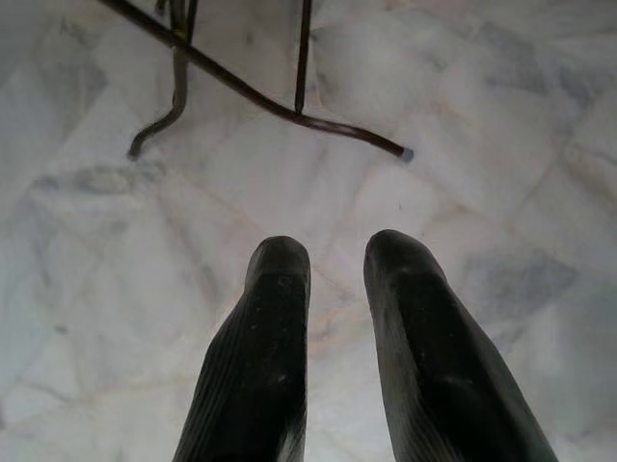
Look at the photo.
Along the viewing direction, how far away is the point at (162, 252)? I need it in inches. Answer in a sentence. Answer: The camera is separated from the point at (162, 252) by 33.3 inches.
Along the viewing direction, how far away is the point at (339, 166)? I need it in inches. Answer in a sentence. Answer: The camera is separated from the point at (339, 166) by 31.6 inches.
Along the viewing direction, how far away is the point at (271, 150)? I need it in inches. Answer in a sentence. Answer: The camera is separated from the point at (271, 150) by 33.5 inches.
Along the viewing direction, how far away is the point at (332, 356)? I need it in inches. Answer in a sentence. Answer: The camera is separated from the point at (332, 356) by 27.8 inches.
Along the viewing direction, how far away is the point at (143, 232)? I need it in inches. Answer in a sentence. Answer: The camera is separated from the point at (143, 232) by 34.2 inches.
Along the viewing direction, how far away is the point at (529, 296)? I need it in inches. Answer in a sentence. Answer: The camera is separated from the point at (529, 296) by 25.8 inches.
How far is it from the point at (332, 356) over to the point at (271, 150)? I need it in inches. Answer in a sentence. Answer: From the point at (332, 356) to the point at (271, 150) it is 17.5 inches.
